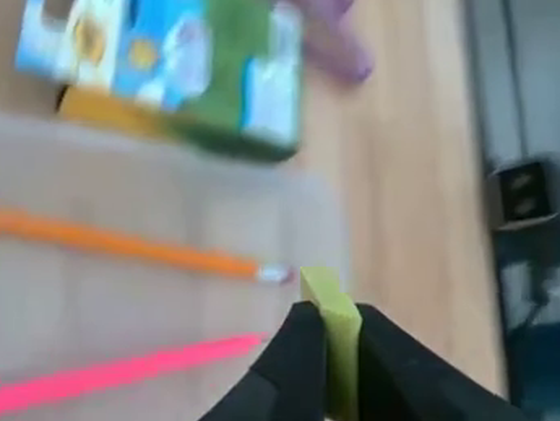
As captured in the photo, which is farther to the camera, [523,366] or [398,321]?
[523,366]

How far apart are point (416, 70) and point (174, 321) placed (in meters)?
0.243

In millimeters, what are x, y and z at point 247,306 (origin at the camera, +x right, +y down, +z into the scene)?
(-14, 43, 233)

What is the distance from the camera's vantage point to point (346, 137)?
30.2cm

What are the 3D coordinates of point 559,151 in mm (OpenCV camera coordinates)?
(1240, -258, 2314)

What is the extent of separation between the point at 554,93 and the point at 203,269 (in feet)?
8.536

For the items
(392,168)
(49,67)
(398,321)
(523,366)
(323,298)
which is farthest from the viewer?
(523,366)

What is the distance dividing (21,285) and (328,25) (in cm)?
21.5

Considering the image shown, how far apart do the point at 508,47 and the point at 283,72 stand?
229.2 centimetres

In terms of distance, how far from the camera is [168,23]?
212mm

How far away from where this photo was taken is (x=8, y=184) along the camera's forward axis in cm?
18.8

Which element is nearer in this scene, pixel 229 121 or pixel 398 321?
pixel 229 121

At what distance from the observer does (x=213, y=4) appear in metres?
0.228

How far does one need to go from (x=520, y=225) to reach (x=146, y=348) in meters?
0.259

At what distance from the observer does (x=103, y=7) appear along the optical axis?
198 millimetres

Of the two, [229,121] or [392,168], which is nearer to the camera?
[229,121]

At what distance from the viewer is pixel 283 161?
24.6 centimetres

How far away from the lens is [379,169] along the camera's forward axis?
313 millimetres

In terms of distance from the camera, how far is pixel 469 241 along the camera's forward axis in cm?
35.2

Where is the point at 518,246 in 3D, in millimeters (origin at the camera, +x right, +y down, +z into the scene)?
(163, 25, 354)

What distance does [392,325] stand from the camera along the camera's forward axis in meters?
0.094

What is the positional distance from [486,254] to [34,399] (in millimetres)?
296

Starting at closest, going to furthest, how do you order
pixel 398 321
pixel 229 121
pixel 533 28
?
pixel 229 121 → pixel 398 321 → pixel 533 28
